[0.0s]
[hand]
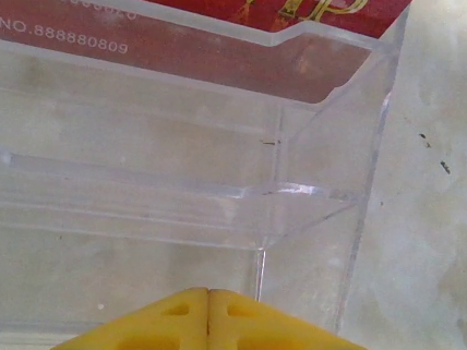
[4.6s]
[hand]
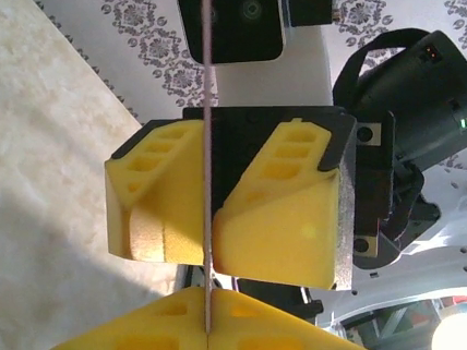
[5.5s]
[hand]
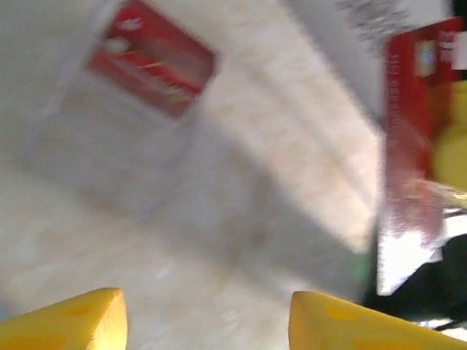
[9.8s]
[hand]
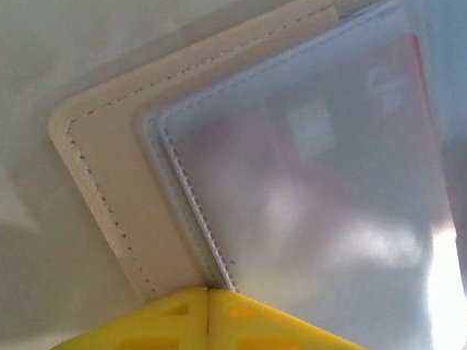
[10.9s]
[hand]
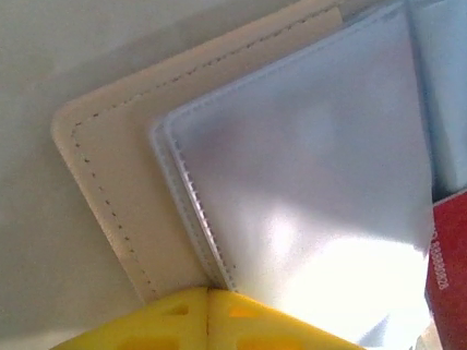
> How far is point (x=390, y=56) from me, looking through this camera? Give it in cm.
9.2 cm
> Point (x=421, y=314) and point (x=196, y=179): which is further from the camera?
point (x=421, y=314)
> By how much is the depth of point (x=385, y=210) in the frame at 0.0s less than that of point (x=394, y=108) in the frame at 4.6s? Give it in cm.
7.1 cm
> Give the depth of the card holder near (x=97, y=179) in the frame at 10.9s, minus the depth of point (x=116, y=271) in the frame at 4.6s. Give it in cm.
-36.1 cm
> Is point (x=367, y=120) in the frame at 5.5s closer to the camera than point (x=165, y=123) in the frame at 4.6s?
no
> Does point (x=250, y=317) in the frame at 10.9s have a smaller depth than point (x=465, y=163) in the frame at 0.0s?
yes
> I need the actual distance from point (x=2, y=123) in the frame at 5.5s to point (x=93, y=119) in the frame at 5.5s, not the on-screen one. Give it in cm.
6.9 cm
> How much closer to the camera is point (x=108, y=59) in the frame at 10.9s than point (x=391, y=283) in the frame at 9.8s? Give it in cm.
4.7 cm
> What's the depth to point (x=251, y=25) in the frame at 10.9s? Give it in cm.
8.2 cm
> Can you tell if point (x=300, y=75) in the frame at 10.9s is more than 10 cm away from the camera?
no
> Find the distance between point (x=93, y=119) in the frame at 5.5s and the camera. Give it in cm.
32.6 cm
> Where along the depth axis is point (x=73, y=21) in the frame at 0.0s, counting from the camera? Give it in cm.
8.4 cm
